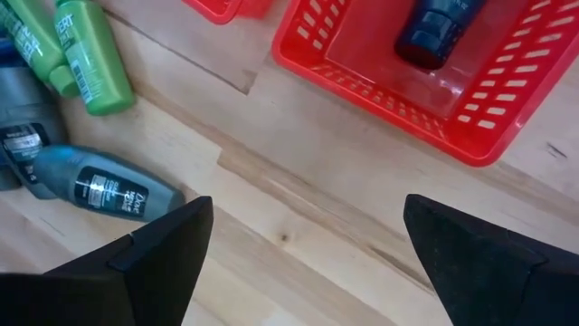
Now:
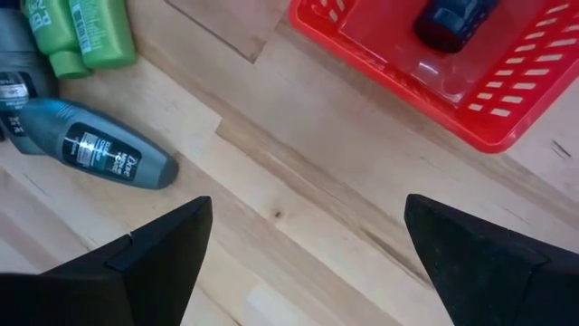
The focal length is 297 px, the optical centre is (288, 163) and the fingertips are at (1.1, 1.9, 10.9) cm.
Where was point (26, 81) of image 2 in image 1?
[38, 131]
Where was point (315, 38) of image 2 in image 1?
[299, 72]
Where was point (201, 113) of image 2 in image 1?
[202, 146]
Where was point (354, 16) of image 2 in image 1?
[338, 43]
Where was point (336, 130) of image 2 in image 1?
[332, 152]
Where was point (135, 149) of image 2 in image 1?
[142, 186]
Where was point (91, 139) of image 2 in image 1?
[101, 180]
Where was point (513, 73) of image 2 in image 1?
[495, 84]
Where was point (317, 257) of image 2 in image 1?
[328, 277]
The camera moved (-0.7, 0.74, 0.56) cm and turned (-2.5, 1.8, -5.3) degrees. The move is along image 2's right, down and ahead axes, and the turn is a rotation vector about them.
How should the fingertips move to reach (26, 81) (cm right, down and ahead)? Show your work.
In image 1: (38, 131)
Lens distortion: small, but the shift is too small to rely on once the turn is undone
Estimated depth ≈ 22.2 cm
Right of the camera ≈ -19.9 cm
Down from the camera ≈ -6.2 cm
Offset = (right, down, depth) - fingertips = (-19.9, -6.2, 22.2) - (1.1, 1.9, 10.9) = (-21.0, -8.1, 11.3) cm
Would the fingertips close on that exact spot? no
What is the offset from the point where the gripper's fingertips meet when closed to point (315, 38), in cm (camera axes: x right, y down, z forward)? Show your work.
In image 1: (299, 72)
Lens distortion: small
Corrected for the turn = (299, 72) rotated by (2.5, -1.8, 5.3) degrees = (299, 59)
Disparity in y = 59 - 38 = 21 px
Pixels from centre = 59 - 163 = -104 px
Depth = (focal length * move down - pixels from centre * move ahead) / disparity = (297 * 0.74 - (-104) * 0.56) / 21 = (219.78 - (-58.24)) / 21 = 278.02 / 21 = 13.2 cm
Right of the camera = (x - centre x) * depth / focal length = (315 - 288) * 13.2 / 297 = 1.2 cm
Down from the camera = (y - centre y) * depth / focal length = (38 - 163) * 13.2 / 297 = -5.6 cm
Offset = (right, down, depth) - fingertips = (1.2, -5.6, 13.2) - (1.1, 1.9, 10.9) = (0.1, -7.5, 2.3) cm
Would the fingertips close on that exact spot? no
